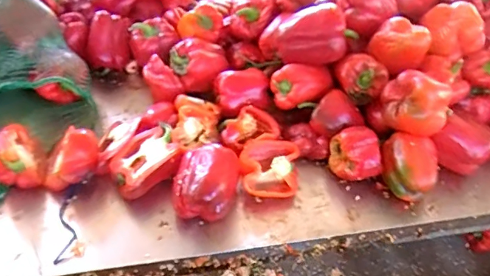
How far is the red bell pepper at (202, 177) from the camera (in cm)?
66.2
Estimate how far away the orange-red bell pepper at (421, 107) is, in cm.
68.0
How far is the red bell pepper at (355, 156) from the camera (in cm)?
70.3
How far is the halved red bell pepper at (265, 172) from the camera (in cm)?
70.7
